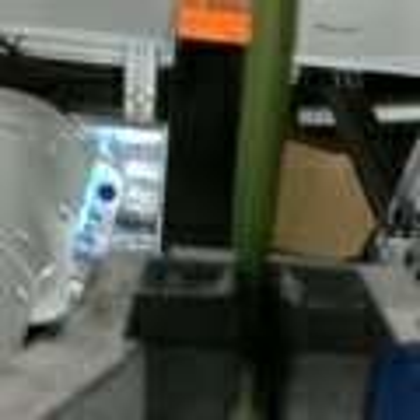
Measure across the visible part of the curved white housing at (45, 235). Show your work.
Physical size ≈ 17.6 cm
Edges: (45, 103), (45, 320)
Size in pixels = 320 - 103 = 217 px
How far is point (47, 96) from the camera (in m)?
0.434
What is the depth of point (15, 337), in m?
0.298
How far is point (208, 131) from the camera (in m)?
0.894
